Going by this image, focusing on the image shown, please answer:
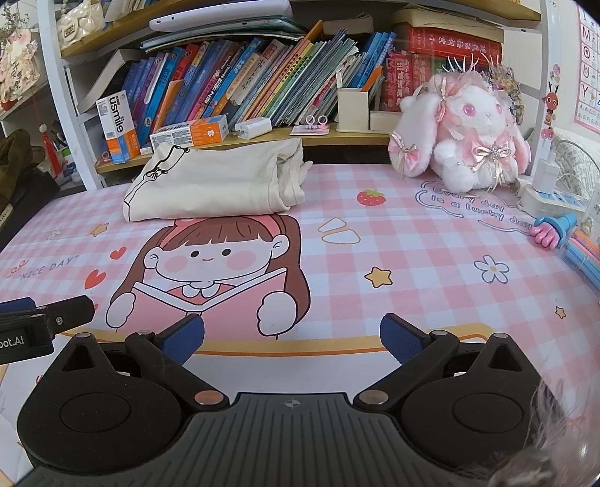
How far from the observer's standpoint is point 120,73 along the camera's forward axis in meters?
0.401

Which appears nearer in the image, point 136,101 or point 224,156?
point 224,156

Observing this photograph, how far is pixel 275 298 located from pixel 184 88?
444mm

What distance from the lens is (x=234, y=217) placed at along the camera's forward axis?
33.3cm

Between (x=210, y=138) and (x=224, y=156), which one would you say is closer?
(x=224, y=156)

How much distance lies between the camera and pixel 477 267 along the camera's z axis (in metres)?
0.231

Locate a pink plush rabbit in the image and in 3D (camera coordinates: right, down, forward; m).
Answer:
(465, 150), at (0.232, -0.131, 0.301)

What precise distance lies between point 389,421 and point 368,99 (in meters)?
0.462

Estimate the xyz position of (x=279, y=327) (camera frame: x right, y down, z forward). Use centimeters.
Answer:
(-0.8, 6.1, 21.0)

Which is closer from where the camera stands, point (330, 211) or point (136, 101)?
point (330, 211)

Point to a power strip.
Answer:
(551,198)

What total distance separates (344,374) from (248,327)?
8.3cm

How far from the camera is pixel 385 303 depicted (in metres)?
0.216

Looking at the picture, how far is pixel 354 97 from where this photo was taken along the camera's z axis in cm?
39.2

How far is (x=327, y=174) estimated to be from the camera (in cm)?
39.9

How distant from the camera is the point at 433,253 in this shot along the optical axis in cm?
25.3

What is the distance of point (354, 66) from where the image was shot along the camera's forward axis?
0.394 m

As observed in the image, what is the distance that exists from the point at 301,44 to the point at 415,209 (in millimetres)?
337

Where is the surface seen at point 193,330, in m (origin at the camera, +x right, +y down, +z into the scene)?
(-0.042, 0.036, 0.114)
